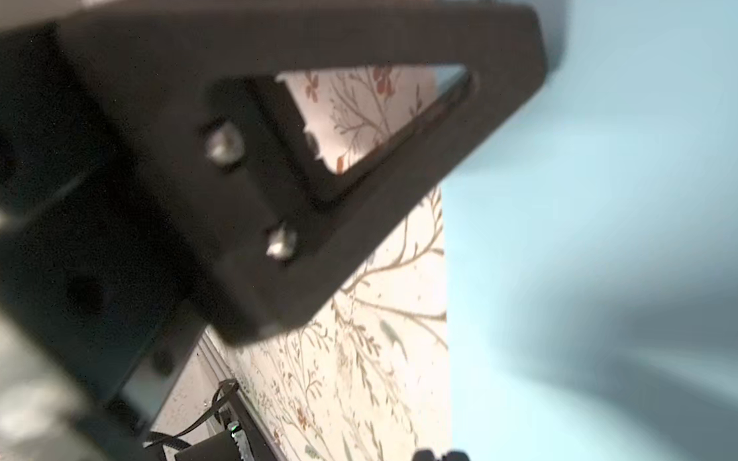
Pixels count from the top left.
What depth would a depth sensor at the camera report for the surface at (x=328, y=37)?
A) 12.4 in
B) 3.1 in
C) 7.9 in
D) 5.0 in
B
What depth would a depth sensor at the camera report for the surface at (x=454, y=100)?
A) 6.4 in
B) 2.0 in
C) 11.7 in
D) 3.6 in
D
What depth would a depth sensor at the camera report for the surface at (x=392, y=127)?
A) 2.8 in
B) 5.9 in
B
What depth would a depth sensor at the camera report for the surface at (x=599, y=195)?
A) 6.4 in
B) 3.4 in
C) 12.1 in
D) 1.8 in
B
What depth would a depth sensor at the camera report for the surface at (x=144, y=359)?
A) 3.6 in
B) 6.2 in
A
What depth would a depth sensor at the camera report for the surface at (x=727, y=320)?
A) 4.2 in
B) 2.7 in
B
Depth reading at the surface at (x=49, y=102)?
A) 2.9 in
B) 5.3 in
A
